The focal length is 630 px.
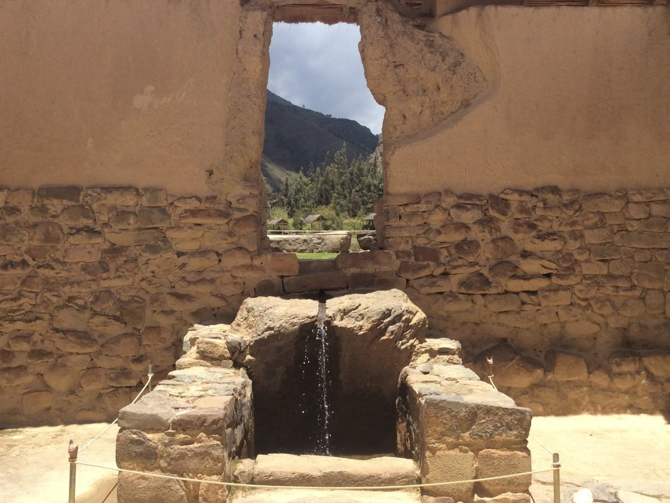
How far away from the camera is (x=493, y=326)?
5.13m

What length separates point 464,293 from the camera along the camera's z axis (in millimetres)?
5114

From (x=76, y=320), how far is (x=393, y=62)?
11.0 feet

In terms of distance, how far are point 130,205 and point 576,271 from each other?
366 centimetres

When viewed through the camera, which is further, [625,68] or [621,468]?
[625,68]

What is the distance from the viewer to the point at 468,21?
5193mm

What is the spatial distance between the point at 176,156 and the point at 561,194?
315 cm

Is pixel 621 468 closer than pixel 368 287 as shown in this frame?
Yes

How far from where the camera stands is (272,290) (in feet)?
16.6

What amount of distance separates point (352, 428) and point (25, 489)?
2113 mm

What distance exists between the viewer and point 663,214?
203 inches

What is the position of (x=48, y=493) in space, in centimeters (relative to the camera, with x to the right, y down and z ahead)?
(-173, 146, 374)

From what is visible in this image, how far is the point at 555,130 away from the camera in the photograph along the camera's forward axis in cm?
518

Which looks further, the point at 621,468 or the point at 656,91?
the point at 656,91

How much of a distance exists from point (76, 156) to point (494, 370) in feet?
12.4

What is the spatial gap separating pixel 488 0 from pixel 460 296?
2508 mm

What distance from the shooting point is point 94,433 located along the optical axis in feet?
15.6

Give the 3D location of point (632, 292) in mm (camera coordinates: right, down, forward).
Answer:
(2431, 332, 5150)

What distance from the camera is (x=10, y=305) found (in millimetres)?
4974

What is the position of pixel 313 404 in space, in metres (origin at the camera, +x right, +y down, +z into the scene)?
(-0.15, 1.06, 4.34)

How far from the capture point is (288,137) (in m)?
35.2
